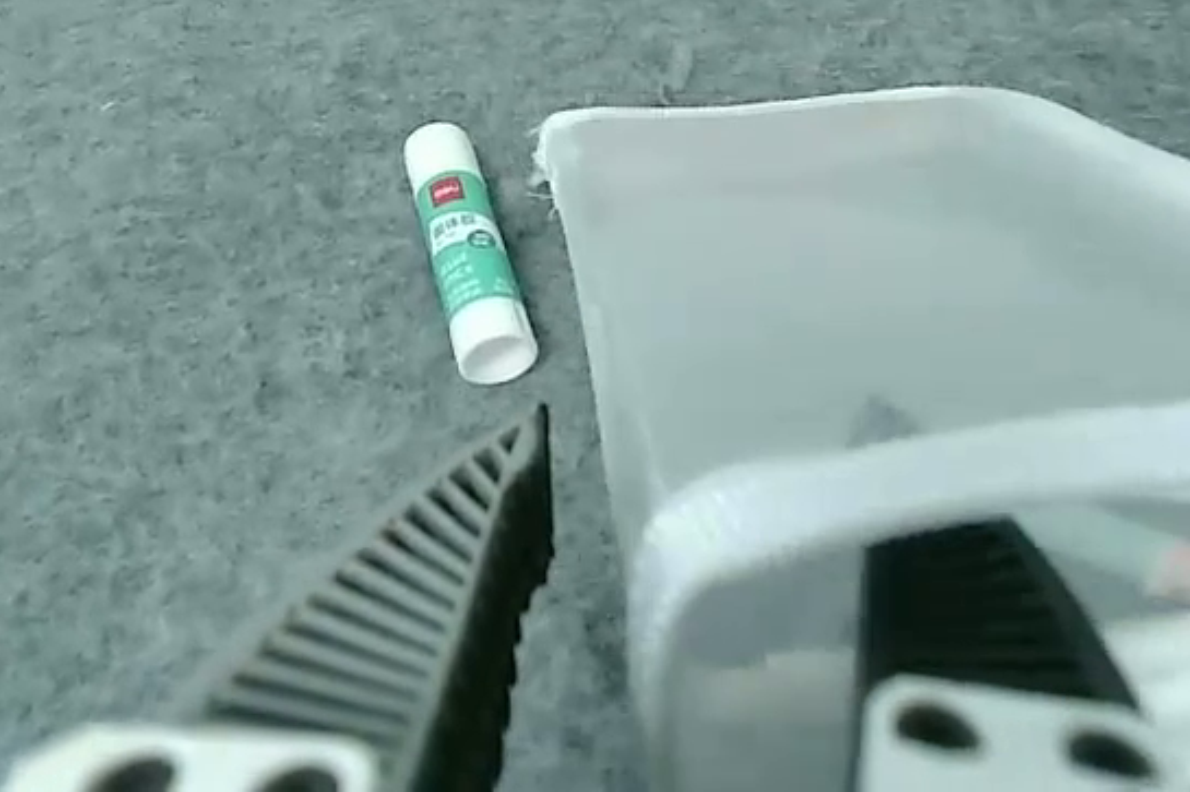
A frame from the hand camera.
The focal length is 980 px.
For a two-finger grasp, how wide is the glue stick at (470,280)? No need to be exact. Maybe 22 mm.
How much distance separates the camera from the glue stick at (470,280)? No need to be exact. It's about 281 mm away.
